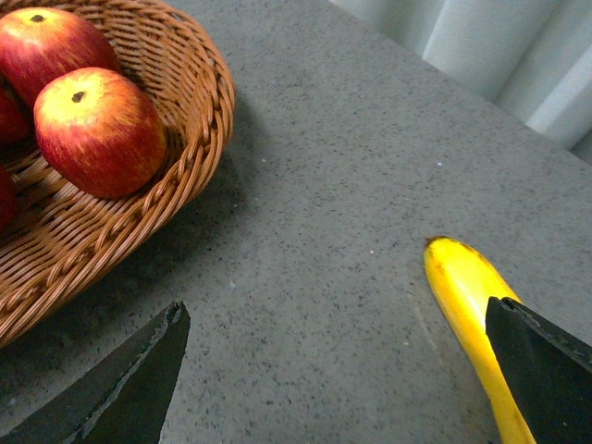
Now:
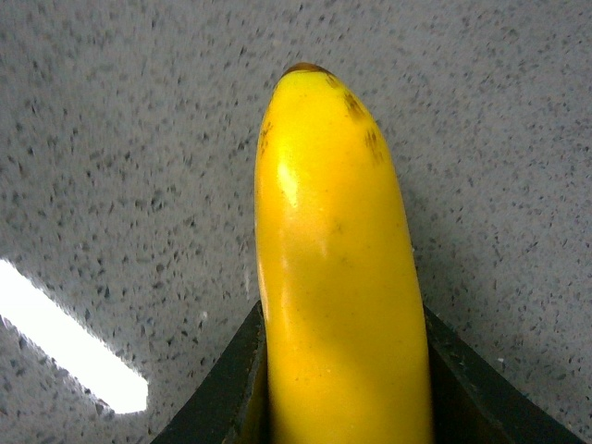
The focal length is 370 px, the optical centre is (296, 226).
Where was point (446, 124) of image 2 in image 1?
[497, 239]
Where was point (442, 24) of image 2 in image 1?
[489, 187]
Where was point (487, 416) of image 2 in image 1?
on the gripper
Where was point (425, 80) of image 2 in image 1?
[483, 216]
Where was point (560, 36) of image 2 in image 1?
[565, 192]
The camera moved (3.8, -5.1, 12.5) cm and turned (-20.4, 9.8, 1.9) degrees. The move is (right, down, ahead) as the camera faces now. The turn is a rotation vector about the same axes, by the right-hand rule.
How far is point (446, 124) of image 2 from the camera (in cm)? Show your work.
Match in image 1: (497, 239)
Lens distortion: small
With the camera's turn undone = (497, 239) rotated by (20.4, -9.8, -1.9) degrees = (427, 101)
Shift in y = 101 - 124 = -23 px
Pixels from centre = 101 - 226 = -125 px
Depth = (focal length * move down - pixels from centre * move ahead) / shift = (370 * (-5.1) - (-125) * 12.5) / (-23) = (-1887 - (-1562.5)) / (-23) = -324.5 / (-23) = 14.1 cm
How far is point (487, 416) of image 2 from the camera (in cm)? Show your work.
Match in image 1: it moves with the camera, so can't triangulate
Depth by eye: about 6.1 cm
